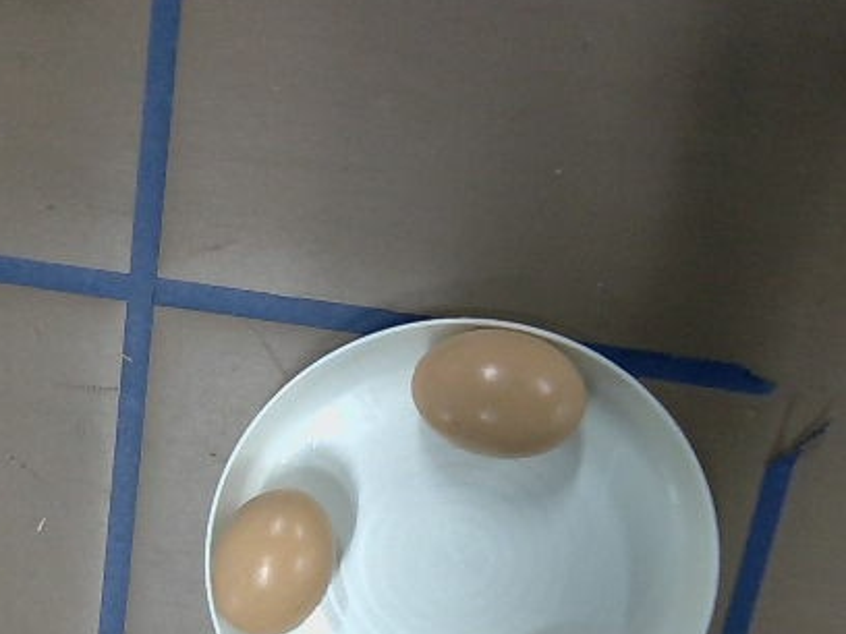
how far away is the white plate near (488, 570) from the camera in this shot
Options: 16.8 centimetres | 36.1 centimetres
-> 36.1 centimetres
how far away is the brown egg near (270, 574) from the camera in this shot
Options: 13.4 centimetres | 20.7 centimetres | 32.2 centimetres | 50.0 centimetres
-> 32.2 centimetres
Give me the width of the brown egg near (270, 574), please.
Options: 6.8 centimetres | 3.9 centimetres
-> 3.9 centimetres
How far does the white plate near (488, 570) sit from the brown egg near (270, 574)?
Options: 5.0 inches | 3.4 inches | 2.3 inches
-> 3.4 inches
